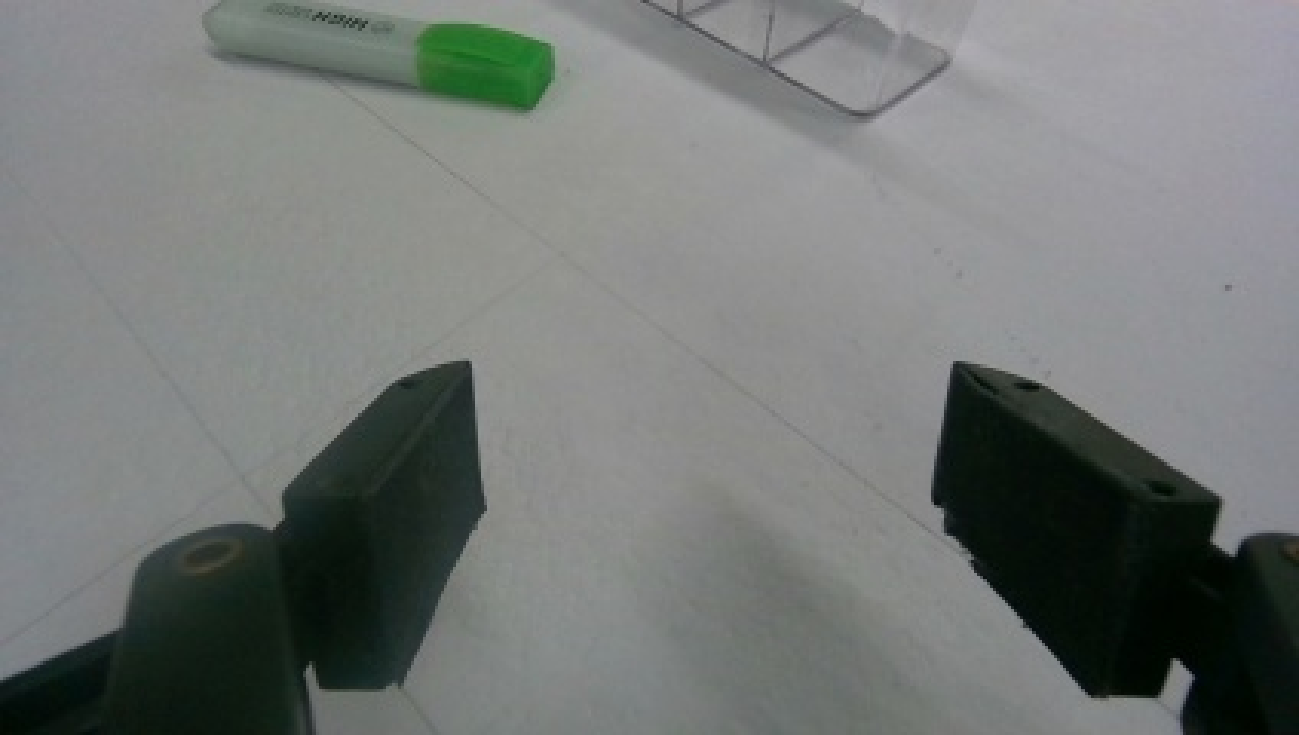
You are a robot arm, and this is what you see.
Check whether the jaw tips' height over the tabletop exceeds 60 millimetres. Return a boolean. false
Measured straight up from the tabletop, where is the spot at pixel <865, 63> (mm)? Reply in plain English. Its height is 19 millimetres.
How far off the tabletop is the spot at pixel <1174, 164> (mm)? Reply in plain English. It's 0 millimetres up.
